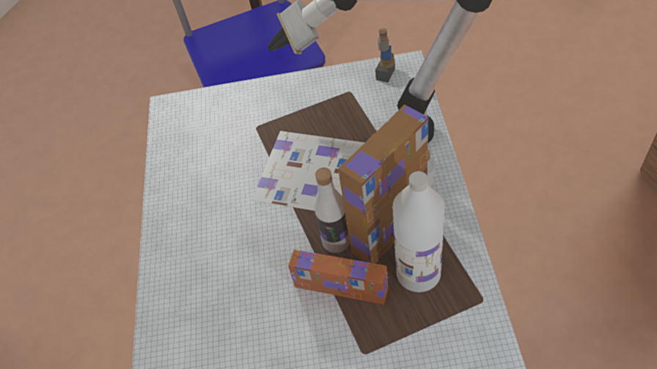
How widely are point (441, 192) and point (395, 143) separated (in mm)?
315

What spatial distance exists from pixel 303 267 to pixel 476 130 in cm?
153.9

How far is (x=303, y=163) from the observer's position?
1470 millimetres

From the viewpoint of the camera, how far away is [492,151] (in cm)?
247.6

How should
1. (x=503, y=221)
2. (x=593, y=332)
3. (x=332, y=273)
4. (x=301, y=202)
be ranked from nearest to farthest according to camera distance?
(x=332, y=273) → (x=301, y=202) → (x=593, y=332) → (x=503, y=221)

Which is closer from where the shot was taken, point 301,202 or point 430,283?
point 430,283

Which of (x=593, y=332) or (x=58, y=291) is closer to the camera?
(x=593, y=332)

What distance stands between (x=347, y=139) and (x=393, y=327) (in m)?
0.49

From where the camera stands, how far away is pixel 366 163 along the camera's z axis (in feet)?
3.56

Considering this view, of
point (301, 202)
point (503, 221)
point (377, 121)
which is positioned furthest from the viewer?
point (503, 221)

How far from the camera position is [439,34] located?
1.21m

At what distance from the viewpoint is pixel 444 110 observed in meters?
2.63

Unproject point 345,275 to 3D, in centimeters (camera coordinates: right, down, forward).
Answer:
(3.2, 17.1, 118.0)

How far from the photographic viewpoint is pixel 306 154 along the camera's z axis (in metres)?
1.49

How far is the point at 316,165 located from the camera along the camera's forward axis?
4.799 feet

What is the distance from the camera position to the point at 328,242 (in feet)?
4.23

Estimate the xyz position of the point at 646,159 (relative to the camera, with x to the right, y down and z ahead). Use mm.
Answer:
(1142, -88, 2269)

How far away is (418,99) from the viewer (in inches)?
53.14

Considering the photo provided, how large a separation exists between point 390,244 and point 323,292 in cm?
17.2

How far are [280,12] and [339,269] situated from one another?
1.49 m

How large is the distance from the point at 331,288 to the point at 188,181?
46.0cm

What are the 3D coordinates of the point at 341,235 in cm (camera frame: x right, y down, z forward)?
(2.6, 10.3, 127.1)

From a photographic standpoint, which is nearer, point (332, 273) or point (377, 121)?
point (332, 273)
